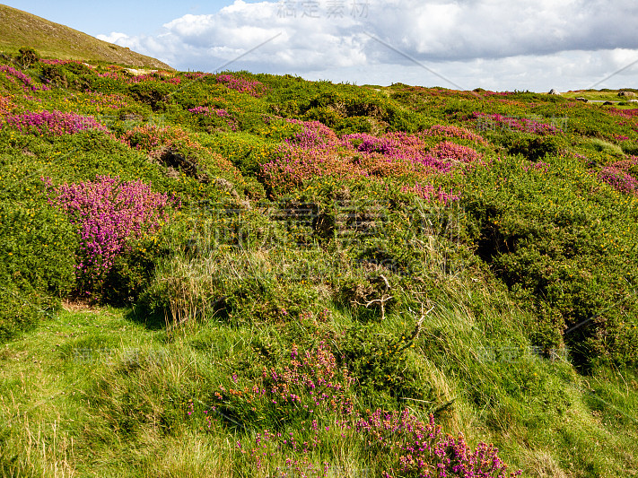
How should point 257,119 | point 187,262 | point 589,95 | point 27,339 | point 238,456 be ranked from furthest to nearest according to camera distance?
point 589,95 > point 257,119 > point 187,262 > point 27,339 > point 238,456

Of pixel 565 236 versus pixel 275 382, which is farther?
pixel 565 236

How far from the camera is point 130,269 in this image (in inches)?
260

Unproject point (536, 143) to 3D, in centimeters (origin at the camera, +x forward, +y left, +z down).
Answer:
(1453, -844, -373)

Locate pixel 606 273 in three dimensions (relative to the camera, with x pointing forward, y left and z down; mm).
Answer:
(6570, -5053, 615)

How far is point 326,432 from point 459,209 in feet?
19.5

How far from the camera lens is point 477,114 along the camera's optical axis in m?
21.1

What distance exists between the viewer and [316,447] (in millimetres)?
3854

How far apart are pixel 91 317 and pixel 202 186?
389 centimetres

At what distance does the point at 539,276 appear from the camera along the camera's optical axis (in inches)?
259

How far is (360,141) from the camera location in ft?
44.6

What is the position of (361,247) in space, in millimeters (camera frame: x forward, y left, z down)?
(7273, -817, 155)

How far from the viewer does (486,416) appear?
4.44 metres

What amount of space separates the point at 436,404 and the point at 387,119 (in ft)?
48.7

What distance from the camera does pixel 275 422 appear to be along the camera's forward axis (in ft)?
13.6

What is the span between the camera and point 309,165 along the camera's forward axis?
1034 centimetres

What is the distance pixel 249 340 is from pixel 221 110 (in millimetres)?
13462

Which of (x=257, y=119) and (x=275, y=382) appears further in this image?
(x=257, y=119)

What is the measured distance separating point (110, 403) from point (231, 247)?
3.24m

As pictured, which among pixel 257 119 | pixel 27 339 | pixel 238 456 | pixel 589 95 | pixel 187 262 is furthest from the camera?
pixel 589 95

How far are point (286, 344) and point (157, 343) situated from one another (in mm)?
1938

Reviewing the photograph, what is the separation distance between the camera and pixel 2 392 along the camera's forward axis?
4337 mm

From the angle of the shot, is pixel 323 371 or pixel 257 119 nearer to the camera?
pixel 323 371
